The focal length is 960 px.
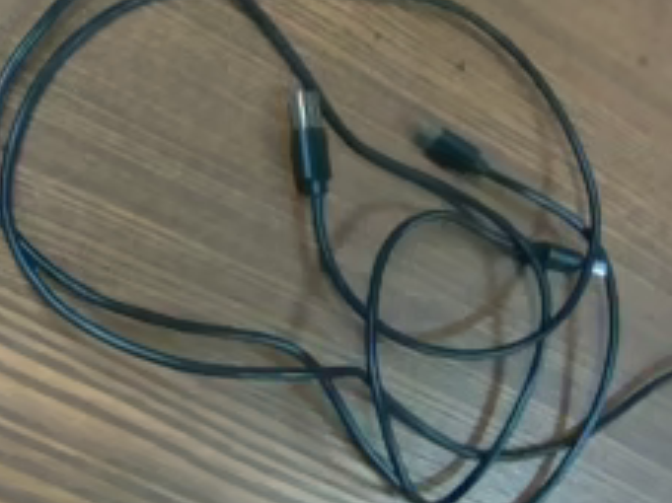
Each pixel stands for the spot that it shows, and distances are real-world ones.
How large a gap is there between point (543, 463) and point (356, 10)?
175 mm

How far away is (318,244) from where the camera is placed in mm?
319

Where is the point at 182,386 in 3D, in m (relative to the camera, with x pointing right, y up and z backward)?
(-0.048, -0.041, -0.290)

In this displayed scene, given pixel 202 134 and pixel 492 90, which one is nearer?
pixel 202 134

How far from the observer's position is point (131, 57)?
292 mm

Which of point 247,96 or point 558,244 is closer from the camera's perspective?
point 247,96

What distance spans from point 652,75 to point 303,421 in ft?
0.69

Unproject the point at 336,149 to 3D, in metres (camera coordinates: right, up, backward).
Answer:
(-0.001, 0.034, -0.328)

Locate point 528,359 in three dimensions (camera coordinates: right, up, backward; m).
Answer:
(0.068, -0.039, -0.363)

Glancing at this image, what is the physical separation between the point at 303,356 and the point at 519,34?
0.15 m

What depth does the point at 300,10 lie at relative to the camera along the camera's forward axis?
32.6cm

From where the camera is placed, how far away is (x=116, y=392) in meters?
0.28

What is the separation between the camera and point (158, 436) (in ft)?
0.93

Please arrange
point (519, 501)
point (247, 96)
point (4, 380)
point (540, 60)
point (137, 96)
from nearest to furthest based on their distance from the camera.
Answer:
point (4, 380) < point (137, 96) < point (247, 96) < point (519, 501) < point (540, 60)

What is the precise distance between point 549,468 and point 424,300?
0.08m

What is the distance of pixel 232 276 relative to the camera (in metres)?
0.30

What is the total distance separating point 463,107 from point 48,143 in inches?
6.09

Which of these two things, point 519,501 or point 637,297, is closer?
point 519,501

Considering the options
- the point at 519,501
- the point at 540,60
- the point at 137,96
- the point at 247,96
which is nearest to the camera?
the point at 137,96

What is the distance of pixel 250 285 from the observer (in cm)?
30.6

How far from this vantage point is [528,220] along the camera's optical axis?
369 millimetres

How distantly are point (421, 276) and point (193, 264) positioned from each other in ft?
0.28

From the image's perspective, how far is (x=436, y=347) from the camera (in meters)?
0.33
